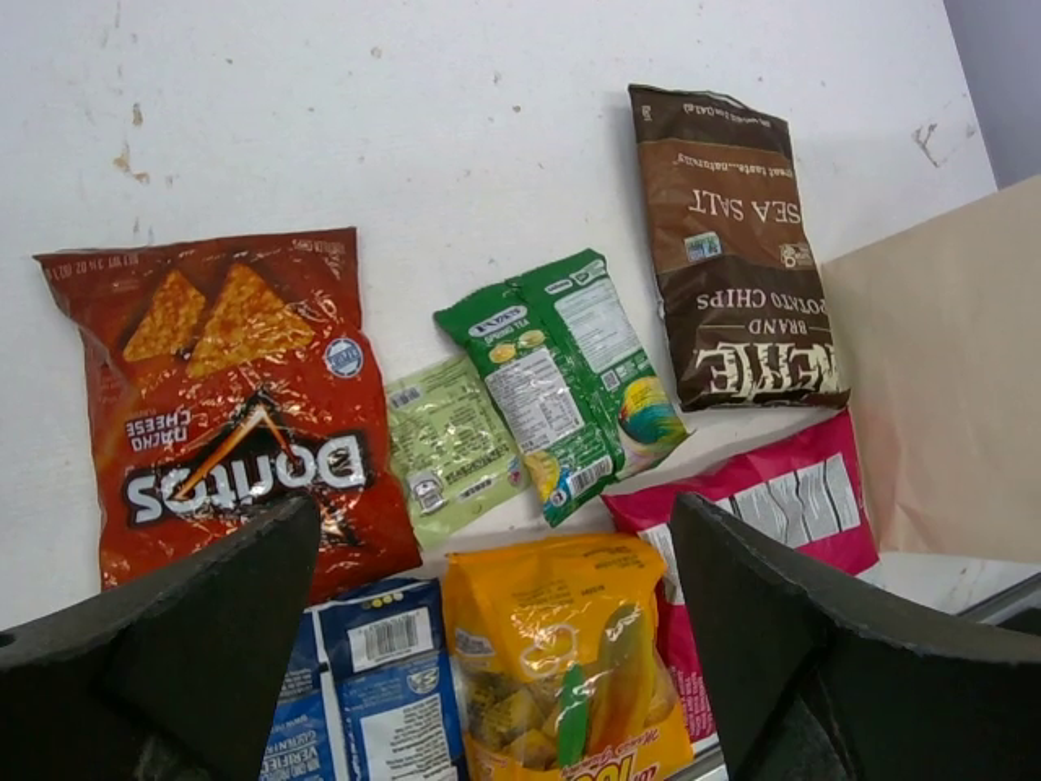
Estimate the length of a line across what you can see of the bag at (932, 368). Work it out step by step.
True size ~ 24.8 cm
Edge pixels: (932, 220), (932, 552)
Size in pixels = 552 - 220 = 332 px
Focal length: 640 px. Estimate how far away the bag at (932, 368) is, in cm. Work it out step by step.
Distance = focal length * true size / size in pixels = 640 * 24.8 / 332 = 47.8 cm
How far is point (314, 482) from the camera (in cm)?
36.0
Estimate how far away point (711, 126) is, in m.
0.497
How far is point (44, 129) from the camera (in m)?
0.366
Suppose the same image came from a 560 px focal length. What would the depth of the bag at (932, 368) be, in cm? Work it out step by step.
Distance = focal length * true size / size in pixels = 560 * 24.8 / 332 = 41.8 cm
